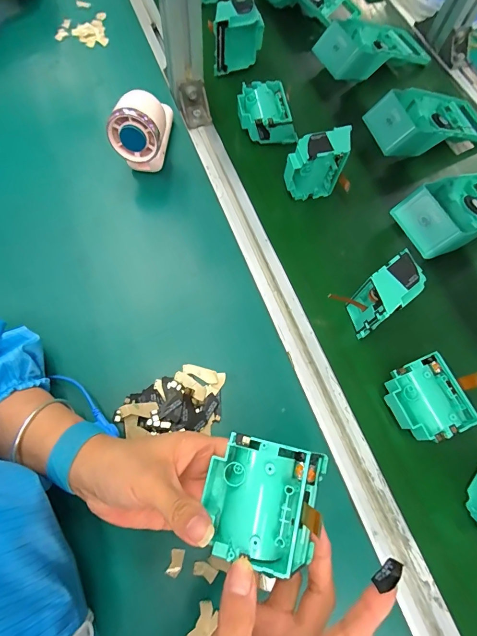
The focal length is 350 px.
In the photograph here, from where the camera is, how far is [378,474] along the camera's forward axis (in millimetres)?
334

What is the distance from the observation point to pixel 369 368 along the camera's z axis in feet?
1.257

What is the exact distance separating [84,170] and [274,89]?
0.919 ft

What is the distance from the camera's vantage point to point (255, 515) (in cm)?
22.1

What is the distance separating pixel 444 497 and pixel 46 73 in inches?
29.46

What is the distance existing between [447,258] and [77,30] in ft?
2.109

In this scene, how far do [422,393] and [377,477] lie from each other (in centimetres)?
9.1

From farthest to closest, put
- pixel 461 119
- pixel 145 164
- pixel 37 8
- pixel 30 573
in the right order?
pixel 37 8 > pixel 461 119 > pixel 145 164 > pixel 30 573

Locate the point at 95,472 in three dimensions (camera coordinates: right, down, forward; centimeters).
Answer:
(-10.0, 10.8, 24.2)

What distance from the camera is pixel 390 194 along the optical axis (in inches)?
18.87

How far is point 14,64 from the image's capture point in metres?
0.515

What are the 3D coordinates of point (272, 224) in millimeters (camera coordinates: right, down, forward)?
(46, -127, 470)

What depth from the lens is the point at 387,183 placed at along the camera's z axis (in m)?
0.490

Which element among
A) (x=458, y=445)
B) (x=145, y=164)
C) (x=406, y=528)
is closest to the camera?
(x=406, y=528)

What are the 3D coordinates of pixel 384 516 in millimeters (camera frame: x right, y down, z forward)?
(135, 183, 320)

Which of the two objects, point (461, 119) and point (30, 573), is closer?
point (30, 573)

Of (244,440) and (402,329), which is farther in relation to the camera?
(402,329)

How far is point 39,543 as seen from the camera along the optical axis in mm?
211

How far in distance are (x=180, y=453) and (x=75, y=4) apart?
720 mm

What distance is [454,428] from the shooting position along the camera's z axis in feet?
1.056

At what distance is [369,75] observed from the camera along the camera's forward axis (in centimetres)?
52.9

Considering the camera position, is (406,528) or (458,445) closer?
(406,528)

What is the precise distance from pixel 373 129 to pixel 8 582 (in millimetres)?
588
